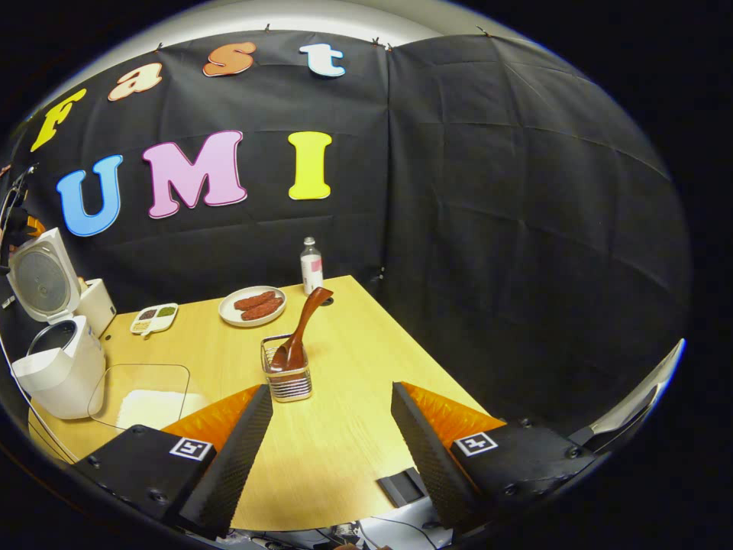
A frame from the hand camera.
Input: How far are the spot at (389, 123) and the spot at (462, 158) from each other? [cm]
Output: 43.0 centimetres
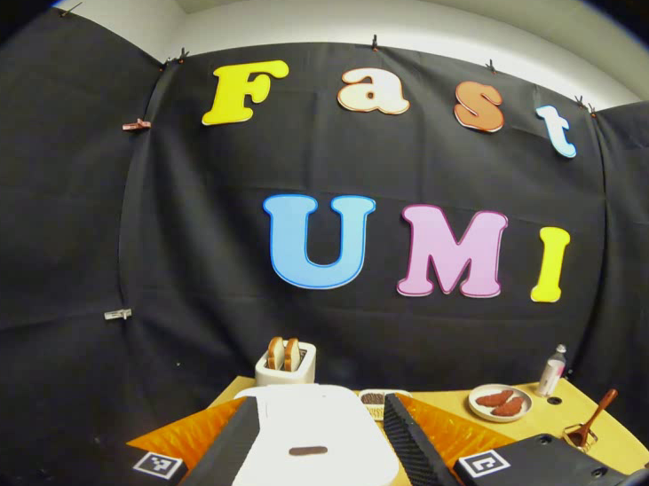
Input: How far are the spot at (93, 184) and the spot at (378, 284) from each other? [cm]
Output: 96.6 centimetres
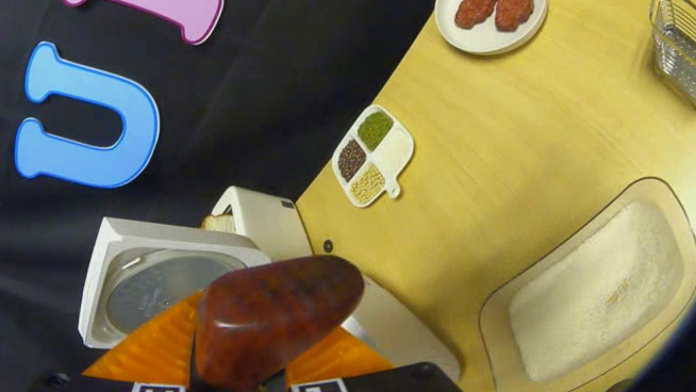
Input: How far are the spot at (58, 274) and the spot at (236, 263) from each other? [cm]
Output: 78.6 centimetres
